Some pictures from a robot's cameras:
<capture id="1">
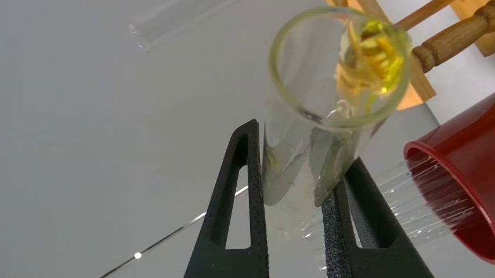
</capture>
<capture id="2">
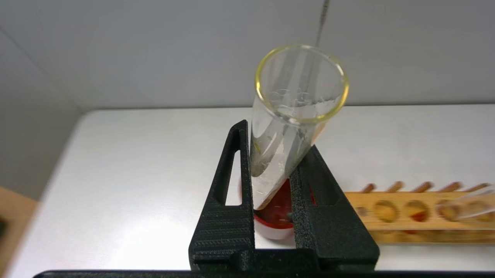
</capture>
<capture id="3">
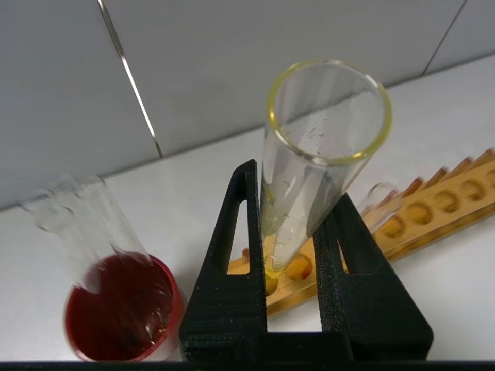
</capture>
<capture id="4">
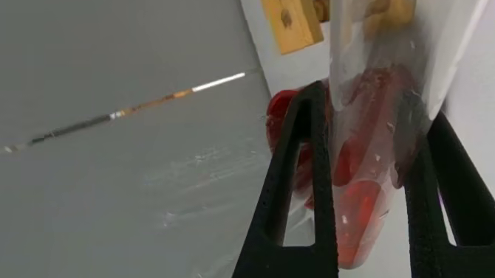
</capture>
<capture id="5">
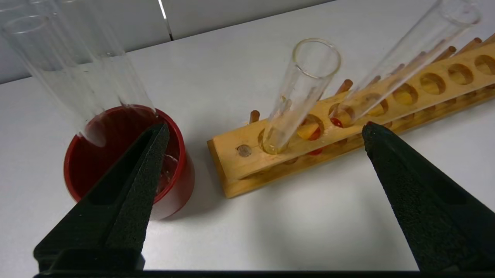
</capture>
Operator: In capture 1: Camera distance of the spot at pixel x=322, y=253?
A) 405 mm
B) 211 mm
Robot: A
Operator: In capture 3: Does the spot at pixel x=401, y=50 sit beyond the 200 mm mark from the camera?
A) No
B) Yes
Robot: B
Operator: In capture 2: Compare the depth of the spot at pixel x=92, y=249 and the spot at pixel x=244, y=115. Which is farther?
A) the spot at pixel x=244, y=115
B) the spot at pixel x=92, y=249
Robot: A
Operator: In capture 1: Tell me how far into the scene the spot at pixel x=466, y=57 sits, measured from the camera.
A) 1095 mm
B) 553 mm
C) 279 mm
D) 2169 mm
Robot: C
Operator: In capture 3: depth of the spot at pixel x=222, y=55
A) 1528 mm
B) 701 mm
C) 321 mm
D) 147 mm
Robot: C
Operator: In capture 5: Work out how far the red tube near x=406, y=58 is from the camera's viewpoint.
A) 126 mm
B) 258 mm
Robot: A
